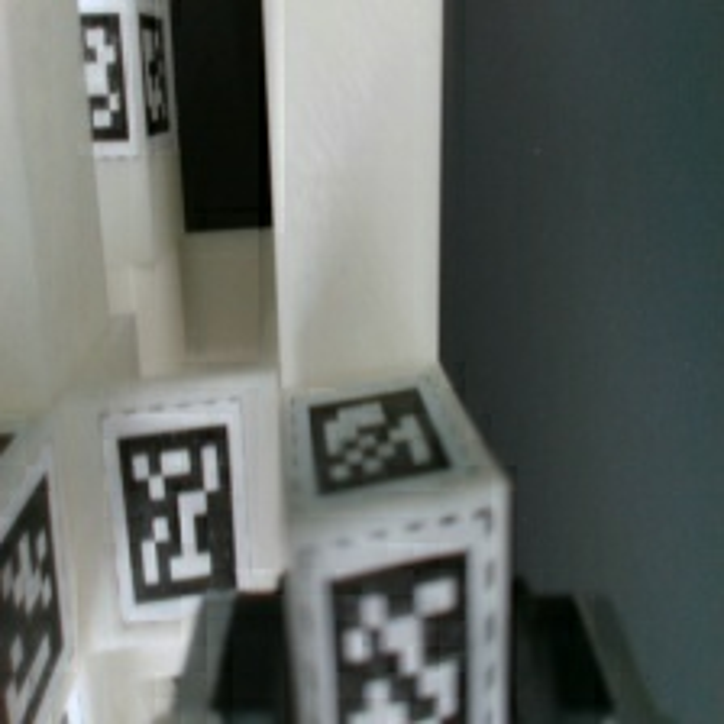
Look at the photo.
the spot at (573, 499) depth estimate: 22.6 centimeters
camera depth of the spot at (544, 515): 22.5 centimeters
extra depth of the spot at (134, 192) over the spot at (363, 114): 5.7 centimeters
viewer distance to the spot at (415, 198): 9.6 centimeters
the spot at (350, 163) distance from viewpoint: 9.4 centimeters
